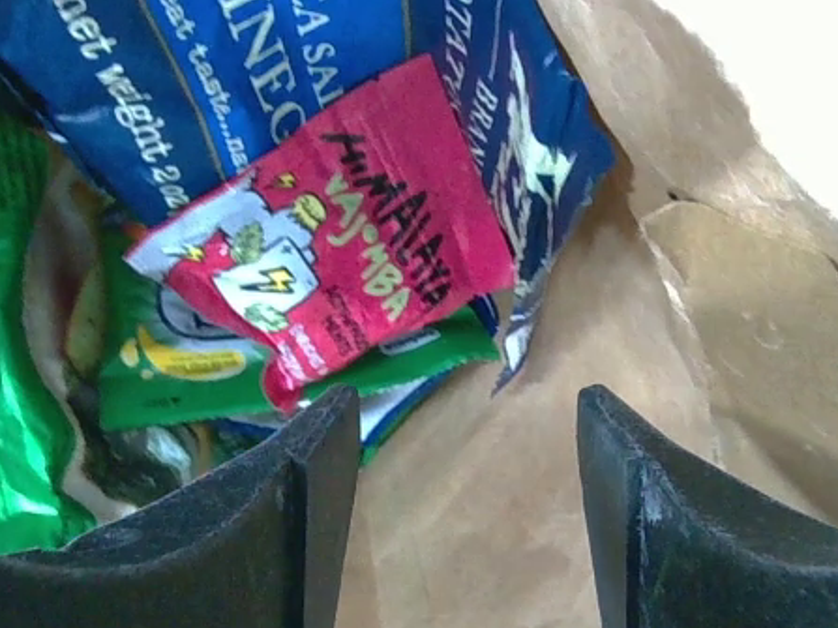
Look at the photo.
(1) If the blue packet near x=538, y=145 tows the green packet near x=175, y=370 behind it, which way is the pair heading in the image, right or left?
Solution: right
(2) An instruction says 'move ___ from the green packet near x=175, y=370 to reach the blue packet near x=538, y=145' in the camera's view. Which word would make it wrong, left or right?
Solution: left
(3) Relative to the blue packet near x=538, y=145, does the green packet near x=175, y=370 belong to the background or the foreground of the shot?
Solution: the background
